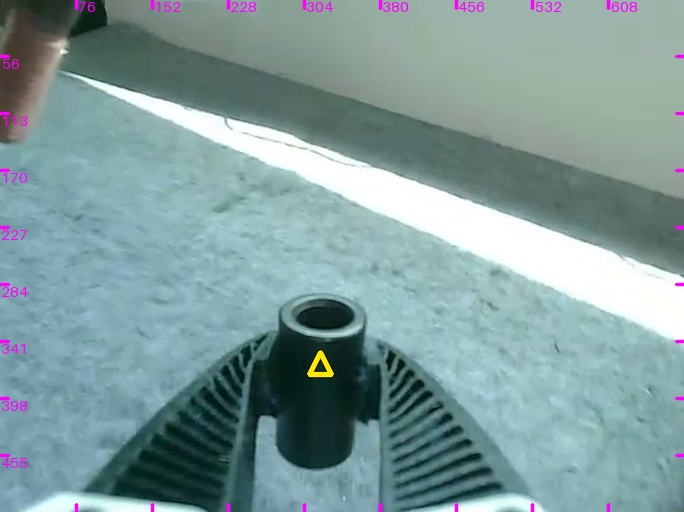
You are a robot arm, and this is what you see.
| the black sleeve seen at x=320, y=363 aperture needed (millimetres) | 21 |
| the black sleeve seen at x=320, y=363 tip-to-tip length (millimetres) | 38 |
